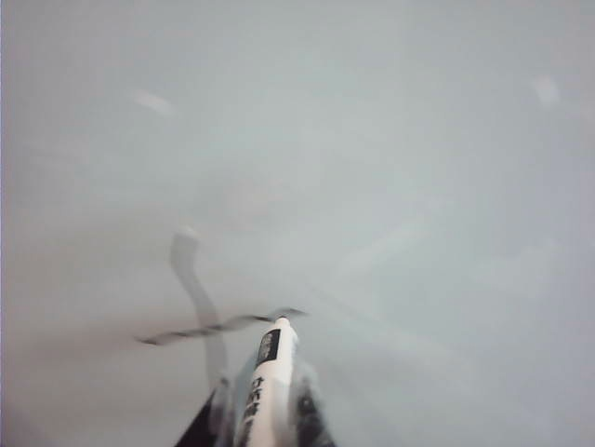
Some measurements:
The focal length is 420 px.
For this image, determine the depth of point (x=87, y=311). Use mm. Reply in plain English.

From the lens, point (x=87, y=311) is about 275 millimeters away.

For this image, determine the depth of point (x=69, y=247). Use mm. Reply in plain English.

From the lens, point (x=69, y=247) is about 281 millimeters away.

For this image, determine the depth of point (x=70, y=307). Use mm. Reply in plain English.

From the lens, point (x=70, y=307) is about 275 millimeters away.

For this image, determine the depth of point (x=12, y=244). Use mm. Reply in plain English.

From the lens, point (x=12, y=244) is about 283 millimeters away.

